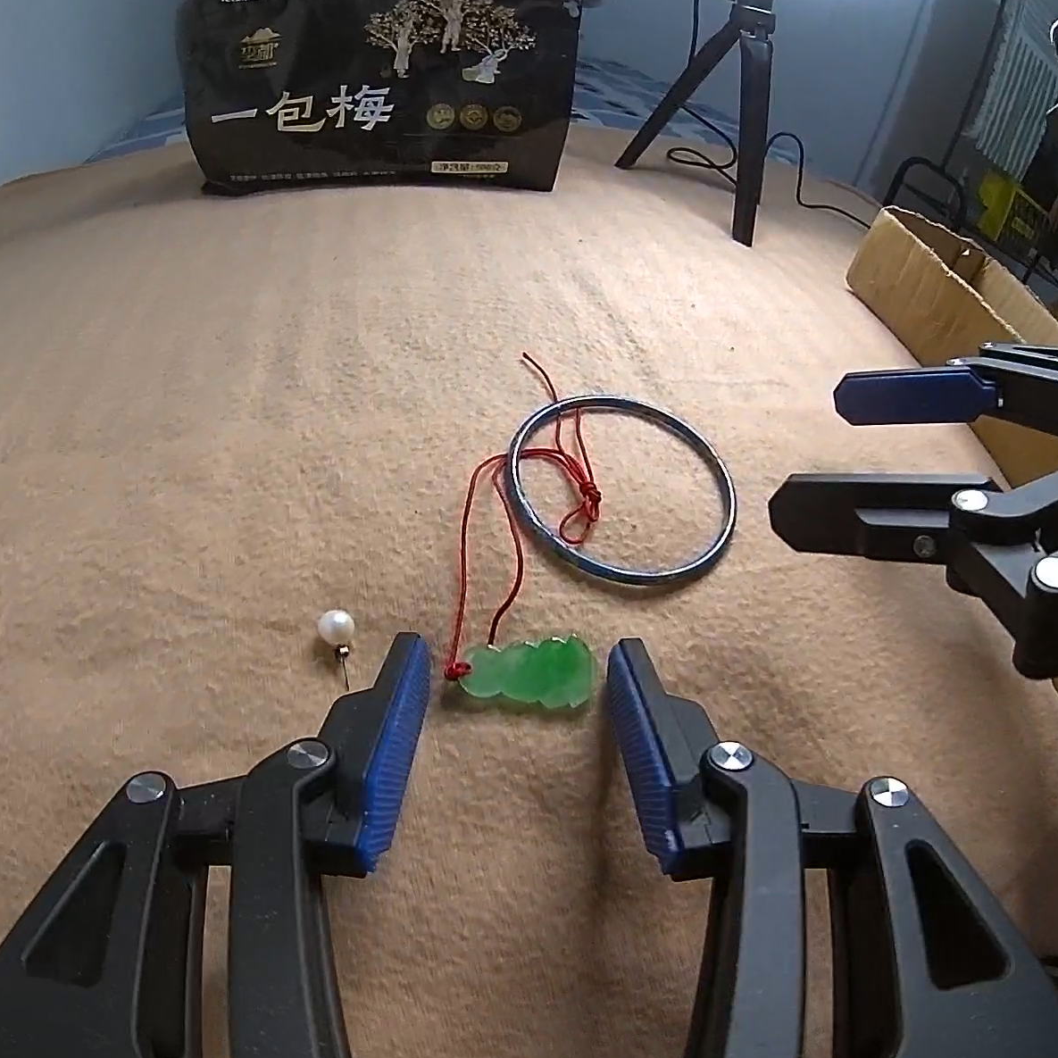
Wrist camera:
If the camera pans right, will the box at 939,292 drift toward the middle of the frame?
Yes.
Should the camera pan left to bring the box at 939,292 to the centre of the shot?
No.
